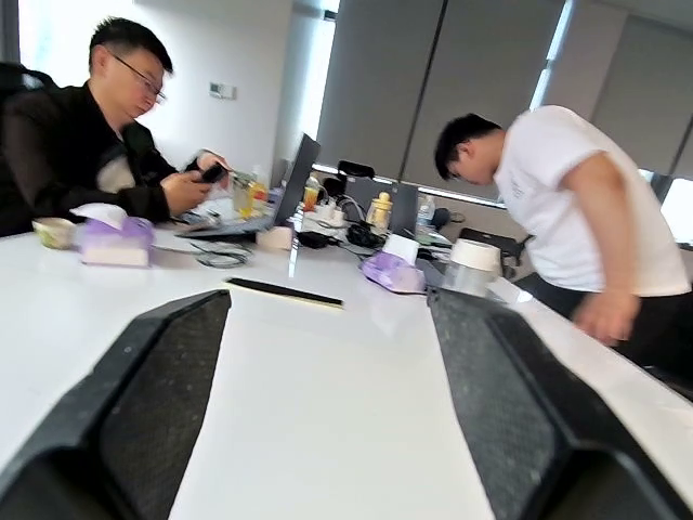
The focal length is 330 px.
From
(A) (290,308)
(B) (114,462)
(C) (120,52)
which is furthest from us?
(C) (120,52)

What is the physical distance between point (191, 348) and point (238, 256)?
27.11 inches

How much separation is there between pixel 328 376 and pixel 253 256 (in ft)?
1.510

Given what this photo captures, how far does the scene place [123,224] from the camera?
576mm

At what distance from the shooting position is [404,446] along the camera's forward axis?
0.307 metres

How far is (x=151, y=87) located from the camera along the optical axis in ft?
2.920

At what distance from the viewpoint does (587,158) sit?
0.754m

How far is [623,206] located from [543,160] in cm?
20.9

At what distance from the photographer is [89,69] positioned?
0.855 meters

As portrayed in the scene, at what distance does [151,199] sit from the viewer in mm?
765

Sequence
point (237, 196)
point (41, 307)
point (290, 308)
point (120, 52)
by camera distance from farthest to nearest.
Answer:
point (237, 196) → point (120, 52) → point (290, 308) → point (41, 307)

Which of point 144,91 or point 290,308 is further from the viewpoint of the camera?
point 144,91

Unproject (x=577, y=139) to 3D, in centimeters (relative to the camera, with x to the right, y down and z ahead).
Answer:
(56.9, -33.2, 78.2)

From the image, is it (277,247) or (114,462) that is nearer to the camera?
(114,462)

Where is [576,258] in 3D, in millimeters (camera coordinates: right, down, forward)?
(664, -57, 918)

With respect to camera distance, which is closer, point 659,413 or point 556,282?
point 659,413

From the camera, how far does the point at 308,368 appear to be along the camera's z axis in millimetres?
393

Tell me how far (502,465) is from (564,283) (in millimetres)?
1116

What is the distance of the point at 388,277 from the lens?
710mm

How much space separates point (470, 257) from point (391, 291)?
7.19 inches

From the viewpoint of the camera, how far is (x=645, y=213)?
2.672ft

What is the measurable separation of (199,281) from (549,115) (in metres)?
0.953

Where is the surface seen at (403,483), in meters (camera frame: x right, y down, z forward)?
(0.053, 0.167, 0.269)
